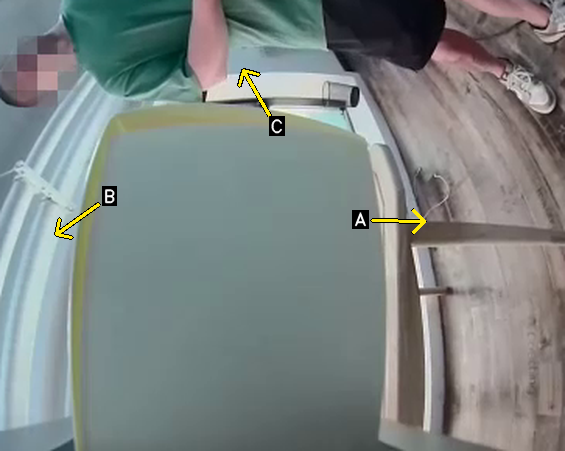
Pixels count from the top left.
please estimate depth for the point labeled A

Approximately 0.449 m.

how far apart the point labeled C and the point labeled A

Approximately 2.212 m.

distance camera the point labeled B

Approximately 0.898 m.

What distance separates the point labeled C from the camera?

Approximately 2.057 m.

